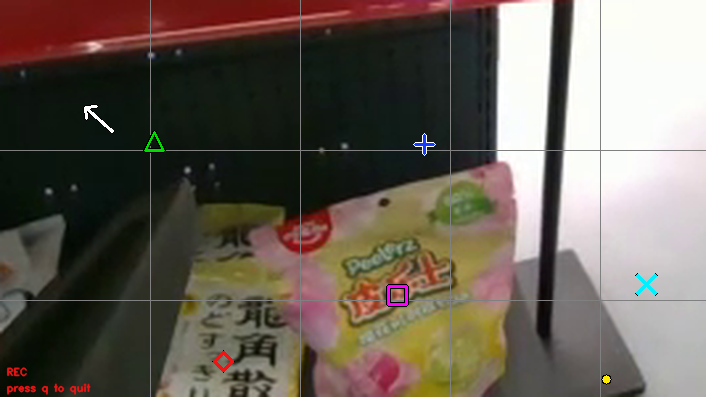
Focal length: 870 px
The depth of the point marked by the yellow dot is 1284 millimetres.
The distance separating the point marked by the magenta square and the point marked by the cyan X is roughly 1005 millimetres.
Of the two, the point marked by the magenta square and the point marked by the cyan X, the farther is the point marked by the cyan X.
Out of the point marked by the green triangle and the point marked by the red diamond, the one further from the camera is the point marked by the green triangle.
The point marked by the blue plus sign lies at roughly 858 millimetres from the camera.
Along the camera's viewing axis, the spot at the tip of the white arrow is 795 millimetres out.
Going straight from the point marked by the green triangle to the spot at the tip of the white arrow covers 65 millimetres.
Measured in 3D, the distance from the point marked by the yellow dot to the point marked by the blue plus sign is 626 millimetres.
